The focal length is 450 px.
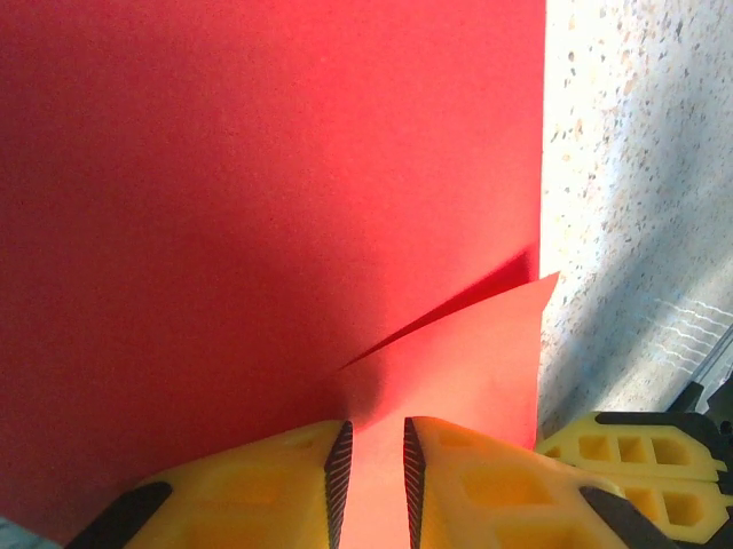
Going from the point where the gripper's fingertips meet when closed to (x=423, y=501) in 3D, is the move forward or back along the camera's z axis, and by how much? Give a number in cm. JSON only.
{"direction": "back", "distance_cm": 2.3}

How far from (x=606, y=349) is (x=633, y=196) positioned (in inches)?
2.98

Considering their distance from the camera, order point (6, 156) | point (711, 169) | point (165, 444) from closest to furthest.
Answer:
point (6, 156) → point (165, 444) → point (711, 169)

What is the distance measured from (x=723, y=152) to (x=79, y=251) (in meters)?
0.250

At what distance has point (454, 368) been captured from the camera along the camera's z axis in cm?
11.1

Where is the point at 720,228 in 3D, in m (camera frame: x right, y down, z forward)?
(0.204, -0.026, 0.254)

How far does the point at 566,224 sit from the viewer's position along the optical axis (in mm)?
124

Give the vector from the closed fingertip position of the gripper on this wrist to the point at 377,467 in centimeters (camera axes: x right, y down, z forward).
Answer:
(0.1, 1.2, 1.3)

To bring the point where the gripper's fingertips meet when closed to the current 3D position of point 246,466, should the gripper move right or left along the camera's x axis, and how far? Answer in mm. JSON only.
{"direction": "left", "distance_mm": 20}

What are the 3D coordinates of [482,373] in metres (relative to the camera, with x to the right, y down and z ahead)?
(0.032, 0.027, 0.122)

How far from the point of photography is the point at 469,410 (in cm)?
12.5

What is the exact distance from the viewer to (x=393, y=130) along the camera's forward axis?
72 mm

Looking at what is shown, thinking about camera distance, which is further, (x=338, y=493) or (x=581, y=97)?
(x=581, y=97)

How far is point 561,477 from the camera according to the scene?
0.064 m

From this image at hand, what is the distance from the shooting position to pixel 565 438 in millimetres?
166

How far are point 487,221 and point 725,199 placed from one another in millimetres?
217

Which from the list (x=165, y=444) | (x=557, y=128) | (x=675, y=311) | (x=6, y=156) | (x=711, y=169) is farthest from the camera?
(x=675, y=311)

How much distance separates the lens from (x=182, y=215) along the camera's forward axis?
0.055m

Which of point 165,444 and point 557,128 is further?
point 557,128

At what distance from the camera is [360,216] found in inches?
2.89

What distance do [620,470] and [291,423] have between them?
0.424 ft

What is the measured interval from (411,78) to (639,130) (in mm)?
99

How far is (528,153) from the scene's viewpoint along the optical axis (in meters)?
0.099

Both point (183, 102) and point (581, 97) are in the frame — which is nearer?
point (183, 102)

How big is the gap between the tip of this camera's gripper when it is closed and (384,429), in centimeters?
0.9

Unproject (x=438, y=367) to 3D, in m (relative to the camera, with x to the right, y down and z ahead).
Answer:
(0.017, 0.022, 0.106)
